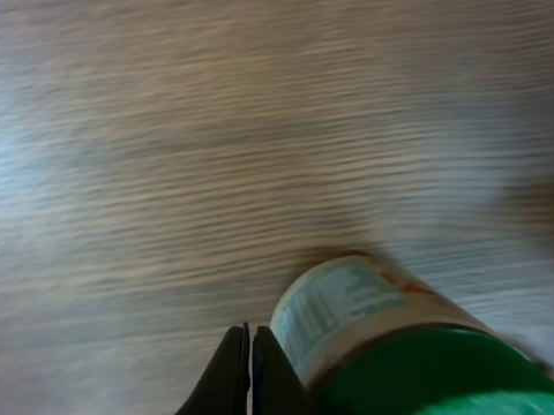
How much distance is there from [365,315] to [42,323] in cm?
12.4

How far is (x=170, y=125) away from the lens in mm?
134

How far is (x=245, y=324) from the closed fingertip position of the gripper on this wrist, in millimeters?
56

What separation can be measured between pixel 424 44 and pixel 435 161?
0.044 metres

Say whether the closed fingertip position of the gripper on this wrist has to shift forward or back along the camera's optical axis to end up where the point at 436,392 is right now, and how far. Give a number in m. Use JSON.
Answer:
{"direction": "back", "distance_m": 0.019}

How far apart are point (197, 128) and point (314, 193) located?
5.0cm

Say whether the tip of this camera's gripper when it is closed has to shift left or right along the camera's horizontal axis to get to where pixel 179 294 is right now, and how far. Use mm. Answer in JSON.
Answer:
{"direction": "left", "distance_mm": 32}

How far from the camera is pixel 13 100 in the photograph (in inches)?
4.95

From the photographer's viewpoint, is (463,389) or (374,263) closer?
(463,389)

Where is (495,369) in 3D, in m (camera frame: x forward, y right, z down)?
(0.081, 0.045, 0.034)

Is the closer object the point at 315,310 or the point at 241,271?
the point at 315,310

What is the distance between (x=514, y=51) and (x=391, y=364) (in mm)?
127

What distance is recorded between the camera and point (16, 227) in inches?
5.26

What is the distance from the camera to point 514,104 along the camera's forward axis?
0.148m

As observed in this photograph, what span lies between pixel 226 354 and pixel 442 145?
11.6 centimetres

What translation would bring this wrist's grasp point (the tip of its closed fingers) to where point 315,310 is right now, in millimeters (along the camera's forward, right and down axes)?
(26, 19, -2)

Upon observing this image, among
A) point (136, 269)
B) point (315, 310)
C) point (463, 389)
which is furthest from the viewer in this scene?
point (136, 269)

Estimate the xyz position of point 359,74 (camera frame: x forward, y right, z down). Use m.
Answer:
(0.139, 0.030, -0.049)

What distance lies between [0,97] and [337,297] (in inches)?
5.34

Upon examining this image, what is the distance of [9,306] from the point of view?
139 millimetres

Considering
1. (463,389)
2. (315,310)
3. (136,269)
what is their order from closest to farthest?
(463,389) < (315,310) < (136,269)

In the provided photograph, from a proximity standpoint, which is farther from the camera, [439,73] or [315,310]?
[439,73]

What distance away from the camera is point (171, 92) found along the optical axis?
0.434ft

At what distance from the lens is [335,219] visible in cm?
14.8

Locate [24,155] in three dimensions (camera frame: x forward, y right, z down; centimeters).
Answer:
(13.0, -9.2, -1.9)

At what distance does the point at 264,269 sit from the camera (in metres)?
0.148

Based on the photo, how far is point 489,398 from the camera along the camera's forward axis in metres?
0.074
